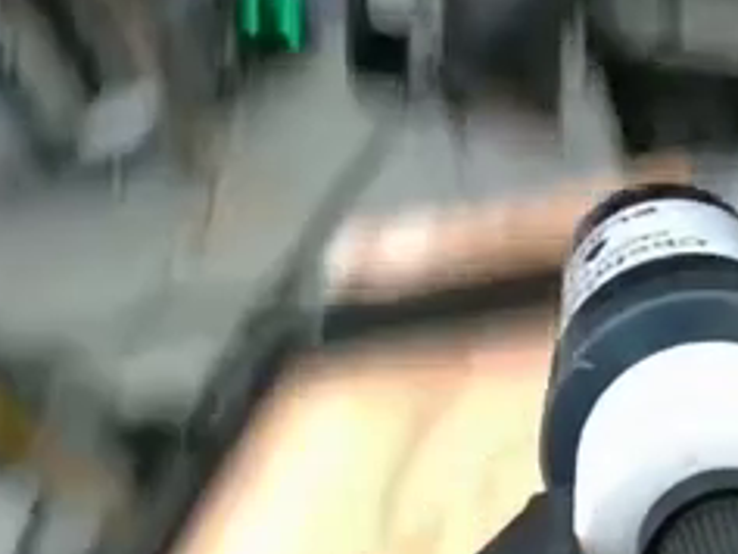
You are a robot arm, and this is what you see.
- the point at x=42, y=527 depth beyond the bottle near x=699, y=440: 2.09 m
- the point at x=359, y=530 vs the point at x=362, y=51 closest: the point at x=362, y=51
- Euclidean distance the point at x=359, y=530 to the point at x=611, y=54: 0.35 m
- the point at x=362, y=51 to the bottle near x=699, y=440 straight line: 0.18 m
